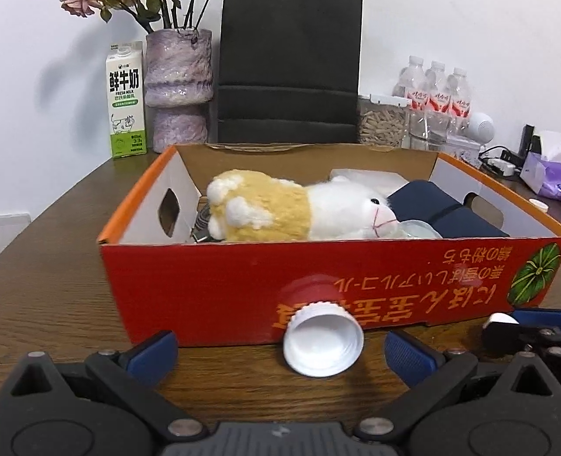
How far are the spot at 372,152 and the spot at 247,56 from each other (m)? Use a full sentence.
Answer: The segment joining the spot at 372,152 and the spot at 247,56 has a length of 0.318 m.
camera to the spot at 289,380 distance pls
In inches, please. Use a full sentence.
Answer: The z-distance from the camera to the spot at 289,380 is 6.4 in.
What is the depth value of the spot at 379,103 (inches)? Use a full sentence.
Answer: The distance from the camera to the spot at 379,103 is 22.7 in.
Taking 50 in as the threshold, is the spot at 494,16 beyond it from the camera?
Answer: Nope
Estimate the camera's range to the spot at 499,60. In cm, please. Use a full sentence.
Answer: The spot at 499,60 lies at roughly 63.0 cm from the camera.
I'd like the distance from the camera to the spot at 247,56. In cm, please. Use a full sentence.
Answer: The spot at 247,56 has a depth from the camera of 52.9 cm.
